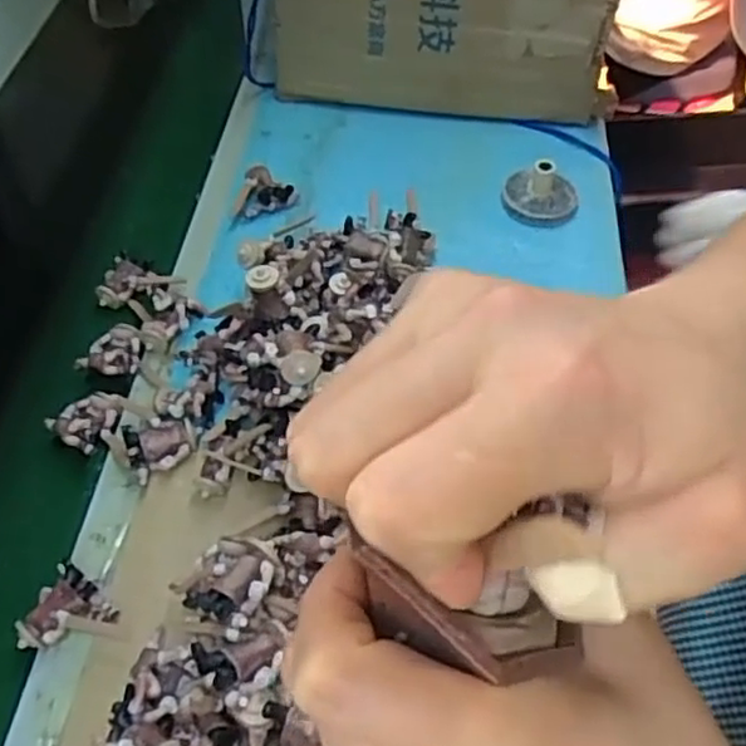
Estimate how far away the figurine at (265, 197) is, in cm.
83.8
